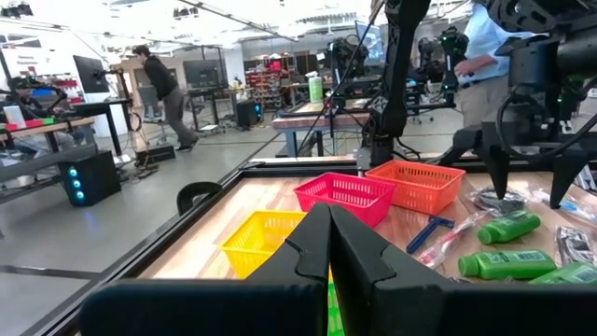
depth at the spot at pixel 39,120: 2.52 m
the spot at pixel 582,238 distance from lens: 0.41 m
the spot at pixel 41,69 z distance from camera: 3.68 m
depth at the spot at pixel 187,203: 0.64 m
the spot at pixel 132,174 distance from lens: 3.51 m
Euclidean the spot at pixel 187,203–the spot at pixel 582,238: 0.67 m
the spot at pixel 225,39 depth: 4.44 m
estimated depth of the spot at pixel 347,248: 0.07 m
